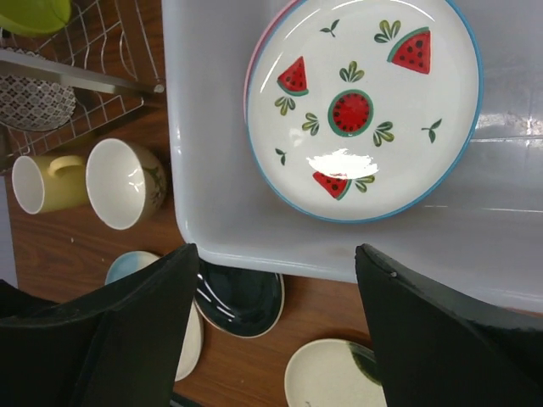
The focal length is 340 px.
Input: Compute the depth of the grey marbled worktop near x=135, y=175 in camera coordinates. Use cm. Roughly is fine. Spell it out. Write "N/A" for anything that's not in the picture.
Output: N/A
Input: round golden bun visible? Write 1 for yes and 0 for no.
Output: 0
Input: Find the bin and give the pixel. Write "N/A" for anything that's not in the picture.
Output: x=254, y=246
